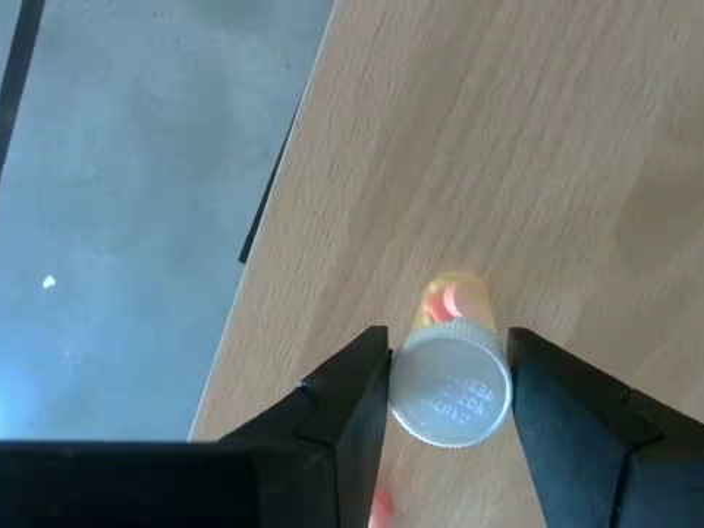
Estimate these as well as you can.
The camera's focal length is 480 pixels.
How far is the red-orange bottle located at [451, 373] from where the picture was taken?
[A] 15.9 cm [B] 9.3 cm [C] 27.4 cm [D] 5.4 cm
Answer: B
